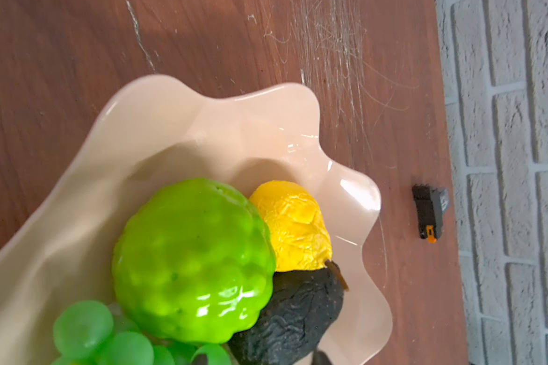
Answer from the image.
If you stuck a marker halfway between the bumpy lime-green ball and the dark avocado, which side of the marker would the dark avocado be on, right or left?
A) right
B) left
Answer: A)
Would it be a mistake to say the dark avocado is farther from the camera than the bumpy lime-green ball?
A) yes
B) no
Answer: B)
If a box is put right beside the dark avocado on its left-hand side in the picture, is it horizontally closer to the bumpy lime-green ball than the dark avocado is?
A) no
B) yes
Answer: B)
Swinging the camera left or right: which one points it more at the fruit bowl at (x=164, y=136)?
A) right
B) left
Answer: B)
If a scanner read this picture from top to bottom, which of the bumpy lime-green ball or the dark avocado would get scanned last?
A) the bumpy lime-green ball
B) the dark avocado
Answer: B)
